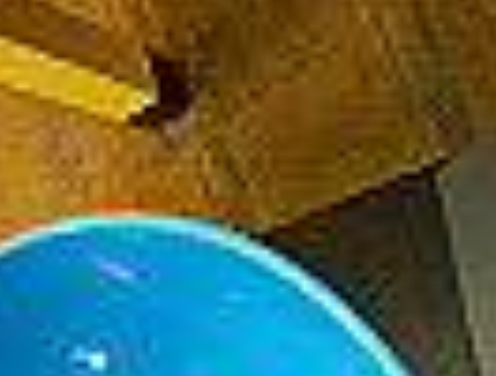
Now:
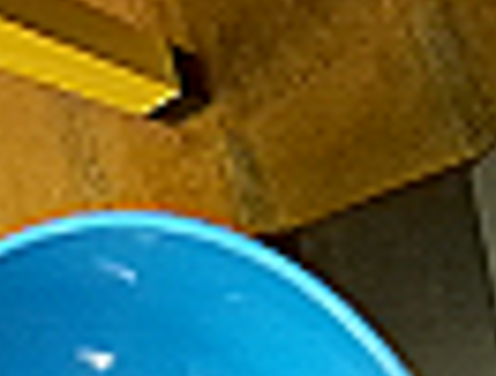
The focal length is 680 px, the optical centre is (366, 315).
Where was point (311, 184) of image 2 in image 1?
[290, 186]
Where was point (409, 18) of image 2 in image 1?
[383, 24]
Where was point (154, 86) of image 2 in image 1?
[132, 93]
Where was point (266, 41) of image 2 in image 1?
[244, 48]
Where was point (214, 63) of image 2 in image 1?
[191, 70]
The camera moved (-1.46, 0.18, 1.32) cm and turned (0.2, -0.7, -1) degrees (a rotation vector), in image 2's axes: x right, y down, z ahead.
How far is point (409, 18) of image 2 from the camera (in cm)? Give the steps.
Match in image 1: (383, 24)
Lens distortion: small
Without the rotation = (383, 24) rotated by (-0.2, 0.7, 1) degrees = (396, 27)
Parallax in x = 396 - 409 = -13 px
Pixels from centre = 396 - 366 = 30 px
Depth = (focal length * move right - pixels from centre * move ahead) / parallax = (680 * (-1.46) - 30 * 1.32) / (-13) = (-992.8 - 39.6) / (-13) = -1032.4 / (-13) = 79.4 cm
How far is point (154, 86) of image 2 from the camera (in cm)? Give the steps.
Match in image 1: (132, 93)
Lens distortion: small
Without the rotation = (132, 93) rotated by (-0.2, 0.7, 1) degrees = (145, 93)
Parallax in x = 145 - 154 = -9 px, too small to triangulate
Depth by eye: about 84.9 cm
